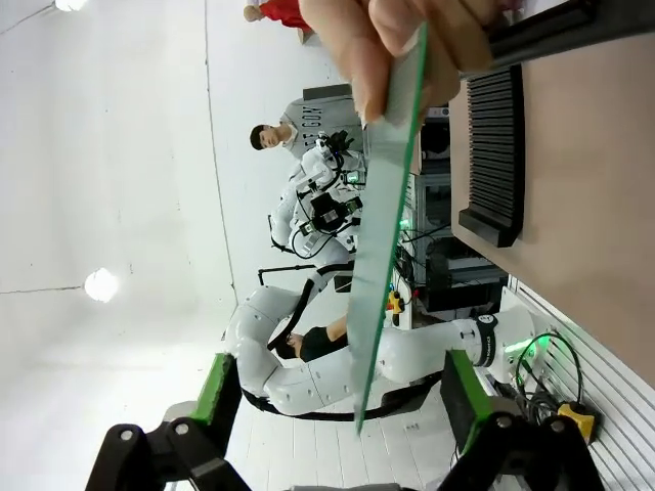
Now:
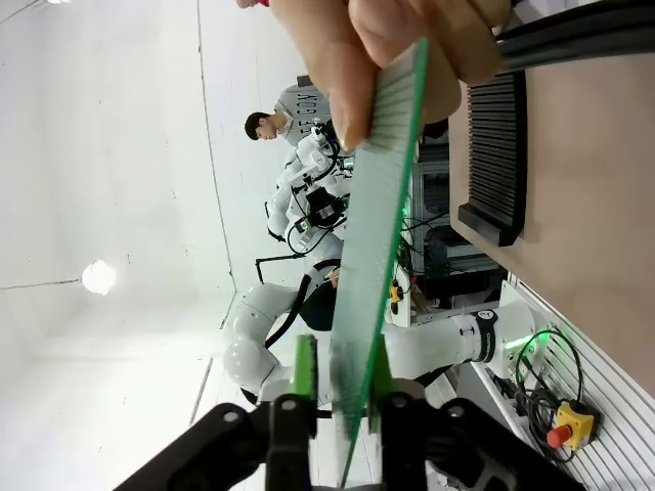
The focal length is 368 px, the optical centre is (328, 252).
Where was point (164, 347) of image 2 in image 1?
[164, 357]
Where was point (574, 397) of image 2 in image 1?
[574, 399]
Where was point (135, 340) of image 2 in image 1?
[136, 349]
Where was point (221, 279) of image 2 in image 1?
[223, 291]
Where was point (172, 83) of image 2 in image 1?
[178, 94]
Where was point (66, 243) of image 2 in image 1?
[69, 251]
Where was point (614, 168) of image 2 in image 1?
[607, 165]
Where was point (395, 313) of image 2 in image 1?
[396, 324]
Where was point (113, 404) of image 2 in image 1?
[112, 412]
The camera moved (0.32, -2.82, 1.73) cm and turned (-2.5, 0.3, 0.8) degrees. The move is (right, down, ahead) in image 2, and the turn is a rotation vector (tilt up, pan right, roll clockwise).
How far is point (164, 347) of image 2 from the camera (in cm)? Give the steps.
In image 1: (164, 357)
Lens distortion: too large to triangulate
Depth ≈ 421.0 cm
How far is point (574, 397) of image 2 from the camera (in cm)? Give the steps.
In image 1: (574, 399)
Lens distortion: too large to triangulate
Depth ≈ 60.8 cm
